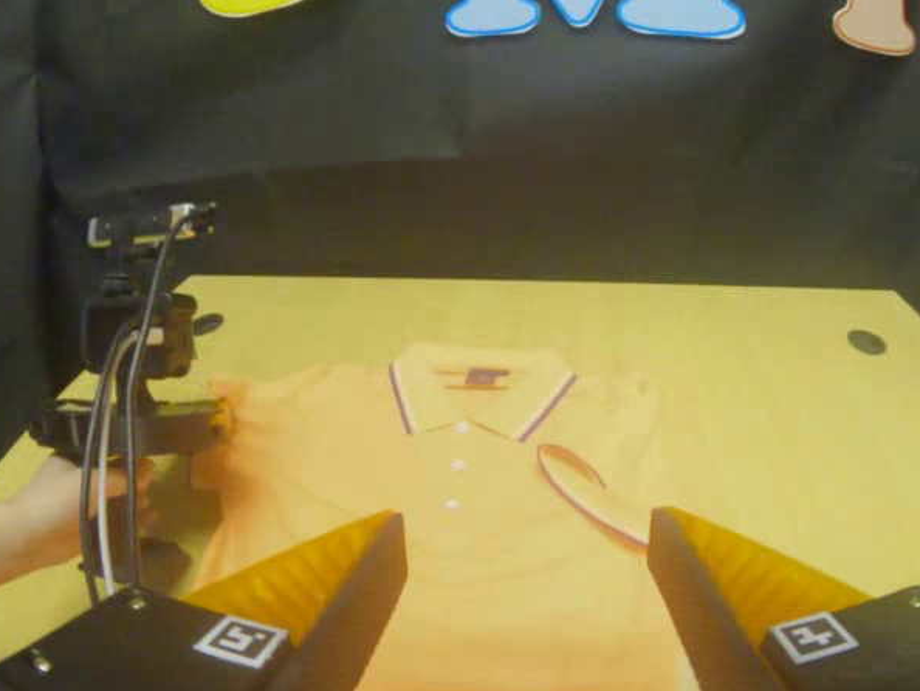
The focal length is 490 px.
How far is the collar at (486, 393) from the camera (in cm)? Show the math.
Real size ≈ 14.9 cm
Edge pixels: (392, 387), (561, 398)
Apparent size = √((561 - 392)² + (398 - 387)²) = 169 px
Distance from the camera = focal length × real size / apparent size = 490 × 14.9 / 169 = 43.2 cm
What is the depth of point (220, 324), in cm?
52.1
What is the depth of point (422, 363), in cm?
44.9
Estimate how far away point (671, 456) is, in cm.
35.8
